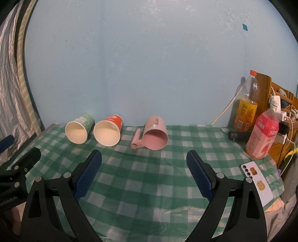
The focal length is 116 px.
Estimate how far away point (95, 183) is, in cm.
22.4
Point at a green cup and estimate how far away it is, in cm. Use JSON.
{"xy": [79, 131], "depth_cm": 38.5}
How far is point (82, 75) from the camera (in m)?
0.374
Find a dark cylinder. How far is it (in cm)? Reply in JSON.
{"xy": [239, 136], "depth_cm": 31.9}
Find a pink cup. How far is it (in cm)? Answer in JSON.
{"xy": [154, 134], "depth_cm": 37.6}
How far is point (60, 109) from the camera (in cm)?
45.3
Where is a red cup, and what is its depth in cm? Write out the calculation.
Pixel: (109, 132)
Endpoints: (104, 119), (116, 144)
Size in pixels = √((116 - 104)² + (144 - 119)²) = 28 px
Actual size ≈ 8.5 cm
Distance = focal length × actual size / size in pixels = 116 × 8.5 / 28 = 35.2 cm
